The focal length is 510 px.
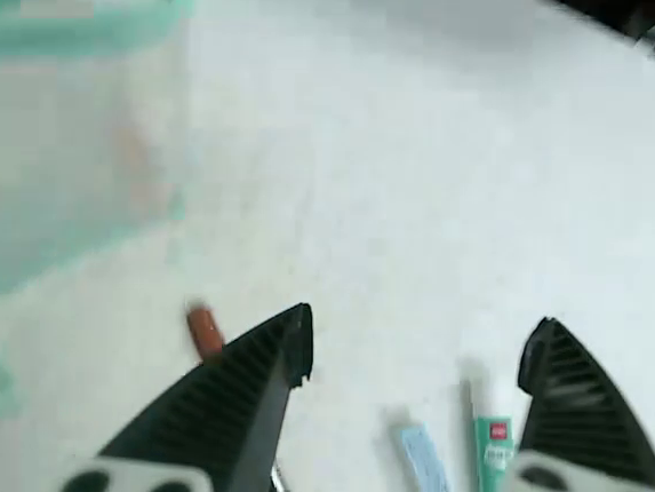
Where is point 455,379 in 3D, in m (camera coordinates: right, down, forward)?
(0.075, 0.078, 0.303)

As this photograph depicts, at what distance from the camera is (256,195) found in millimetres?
317

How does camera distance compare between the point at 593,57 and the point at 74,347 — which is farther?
the point at 593,57

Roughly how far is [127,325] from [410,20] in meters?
0.285

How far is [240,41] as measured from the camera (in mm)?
349

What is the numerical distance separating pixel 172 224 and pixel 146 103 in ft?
0.270

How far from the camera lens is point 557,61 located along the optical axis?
38.5 centimetres

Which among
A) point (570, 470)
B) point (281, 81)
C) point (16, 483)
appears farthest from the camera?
point (281, 81)

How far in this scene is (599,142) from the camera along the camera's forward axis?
1.212 feet

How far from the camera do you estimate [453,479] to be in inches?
11.32

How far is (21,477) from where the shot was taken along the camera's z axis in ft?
0.838

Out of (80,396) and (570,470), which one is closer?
(570,470)

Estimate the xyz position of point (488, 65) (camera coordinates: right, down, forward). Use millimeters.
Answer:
(118, -132, 374)

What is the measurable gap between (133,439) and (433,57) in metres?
0.346

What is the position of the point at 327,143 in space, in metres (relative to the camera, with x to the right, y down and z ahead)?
(0.000, -0.067, 0.335)

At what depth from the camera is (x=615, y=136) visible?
37.4cm

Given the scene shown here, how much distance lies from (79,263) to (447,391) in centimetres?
22.0

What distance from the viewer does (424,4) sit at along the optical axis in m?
0.383

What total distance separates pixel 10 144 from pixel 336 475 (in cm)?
26.2

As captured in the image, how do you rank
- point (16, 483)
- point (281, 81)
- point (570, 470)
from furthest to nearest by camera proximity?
point (281, 81) → point (16, 483) → point (570, 470)

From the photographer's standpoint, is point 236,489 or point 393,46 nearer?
point 236,489

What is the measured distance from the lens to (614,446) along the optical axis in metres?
0.082

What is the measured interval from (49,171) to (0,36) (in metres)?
0.100
